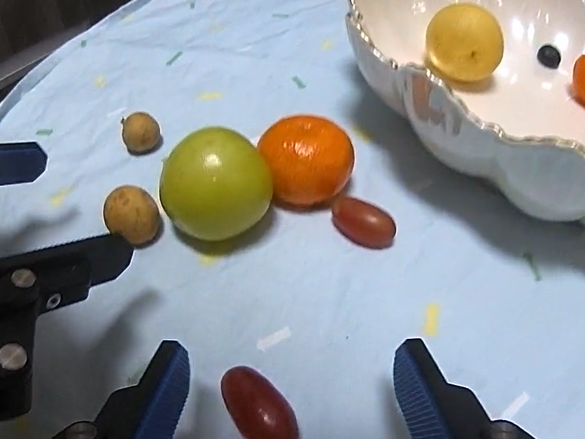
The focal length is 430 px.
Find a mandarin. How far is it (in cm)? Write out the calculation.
Pixel: (309, 155)
Opposite edges: (293, 115), (325, 202)
Span in pixels = sqrt((325 - 293)**2 + (202 - 115)**2) = 93 px
True span ~ 4.3 cm
Distance from the camera = focal length * true span / span in pixels = 430 * 4.3 / 93 = 19.9 cm
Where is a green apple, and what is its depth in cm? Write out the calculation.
Pixel: (215, 183)
Opposite edges: (181, 141), (247, 229)
Span in pixels = sqrt((247 - 181)**2 + (229 - 141)**2) = 110 px
True span ~ 4.6 cm
Distance from the camera = focal length * true span / span in pixels = 430 * 4.6 / 110 = 18.0 cm
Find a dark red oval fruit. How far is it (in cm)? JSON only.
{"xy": [258, 407], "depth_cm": 13.0}
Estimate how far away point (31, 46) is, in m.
0.465
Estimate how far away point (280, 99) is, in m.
0.265
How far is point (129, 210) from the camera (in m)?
0.177
